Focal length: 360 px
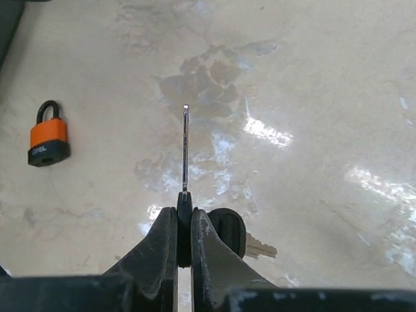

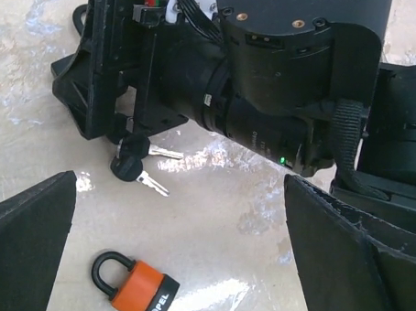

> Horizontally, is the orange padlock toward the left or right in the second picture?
Left.
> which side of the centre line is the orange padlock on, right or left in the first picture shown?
Left.
